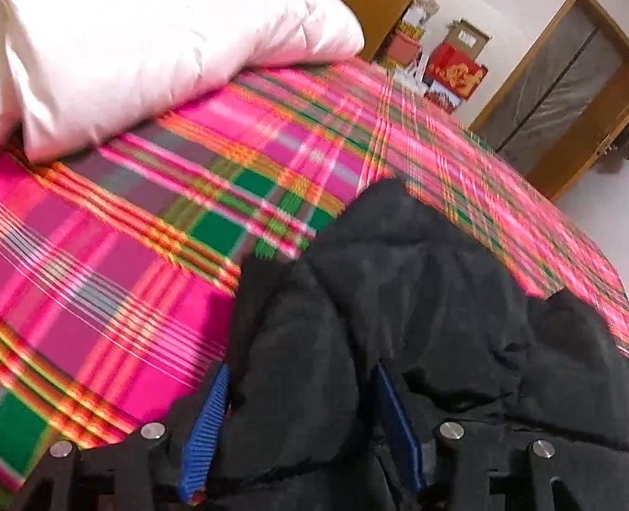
Which is farther out, the surface at (383,247) or the surface at (294,130)? surface at (294,130)
What depth does the camera see the surface at (403,252) at in cm? Digits only. 16.3
How far from the surface at (365,121) is the surface at (292,296) in cm? Digits only. 51.3
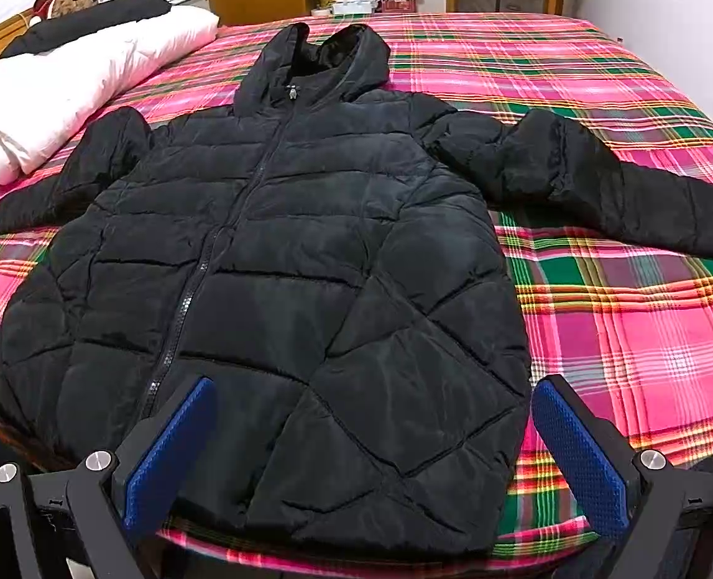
Which is farther out, the surface at (369,163) or the surface at (452,573)? surface at (369,163)
What depth does the camera see the surface at (224,311) at in cm? Digits only. 27.9
How far from the surface at (369,163) is the surface at (452,573) in cm? Digits only. 38.3
